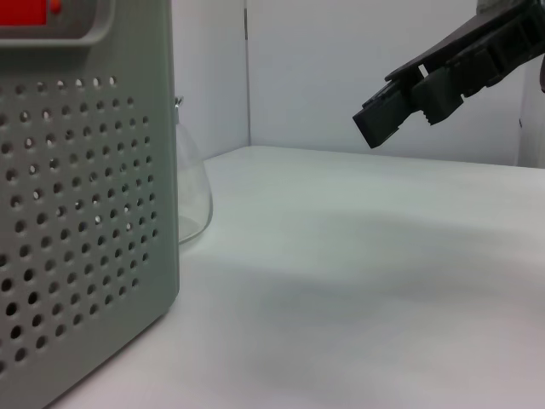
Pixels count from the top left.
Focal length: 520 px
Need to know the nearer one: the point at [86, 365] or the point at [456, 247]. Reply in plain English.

The point at [86, 365] is in front.

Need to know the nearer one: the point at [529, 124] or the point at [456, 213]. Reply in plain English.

The point at [456, 213] is in front.

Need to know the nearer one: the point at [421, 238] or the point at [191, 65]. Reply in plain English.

The point at [421, 238] is in front.

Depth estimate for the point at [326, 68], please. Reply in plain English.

Approximately 75.5 centimetres.

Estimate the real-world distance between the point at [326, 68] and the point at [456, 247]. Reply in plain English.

I'd say 42.6 centimetres.

